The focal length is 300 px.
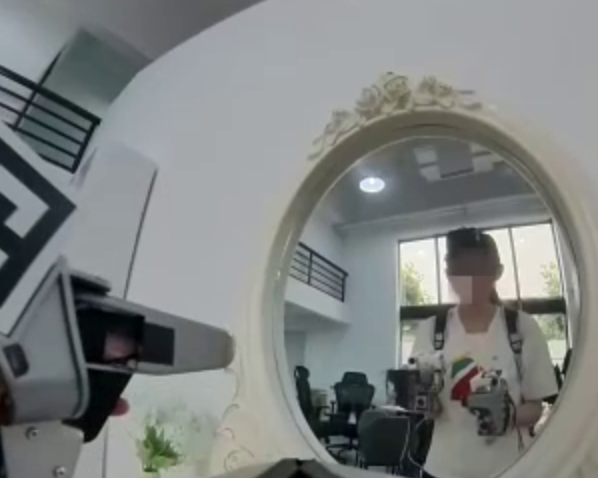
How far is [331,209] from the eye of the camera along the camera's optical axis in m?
0.57

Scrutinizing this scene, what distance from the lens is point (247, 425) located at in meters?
0.43

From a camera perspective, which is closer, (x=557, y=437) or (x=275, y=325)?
(x=557, y=437)

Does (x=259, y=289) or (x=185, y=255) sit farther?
(x=185, y=255)

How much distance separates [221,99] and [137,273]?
664 mm

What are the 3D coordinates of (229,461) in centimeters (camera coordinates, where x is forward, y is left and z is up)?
(40.4, 12.0, -36.1)

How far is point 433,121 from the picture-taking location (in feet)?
1.54

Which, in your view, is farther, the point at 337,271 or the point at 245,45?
the point at 245,45

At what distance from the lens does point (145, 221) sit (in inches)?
43.41

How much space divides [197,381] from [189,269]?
299 millimetres

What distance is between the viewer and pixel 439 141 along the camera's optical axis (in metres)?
0.48

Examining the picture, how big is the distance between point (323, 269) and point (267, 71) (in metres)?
0.69

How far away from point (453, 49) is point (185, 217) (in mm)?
761

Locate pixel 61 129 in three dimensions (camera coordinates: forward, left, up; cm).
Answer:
(388.9, 346.7, 180.8)

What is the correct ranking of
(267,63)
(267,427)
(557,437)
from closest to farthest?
(557,437)
(267,427)
(267,63)

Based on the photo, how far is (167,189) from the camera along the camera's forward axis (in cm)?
105.5

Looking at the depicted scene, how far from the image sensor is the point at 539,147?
33.7 centimetres

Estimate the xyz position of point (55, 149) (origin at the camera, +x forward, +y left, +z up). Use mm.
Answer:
(3812, 3502, 1490)

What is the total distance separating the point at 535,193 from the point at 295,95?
0.57 meters

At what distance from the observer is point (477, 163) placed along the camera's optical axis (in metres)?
0.43

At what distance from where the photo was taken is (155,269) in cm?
88.9

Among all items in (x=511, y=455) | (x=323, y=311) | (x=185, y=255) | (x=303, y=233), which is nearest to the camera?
(x=511, y=455)

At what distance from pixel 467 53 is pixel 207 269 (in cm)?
67.6
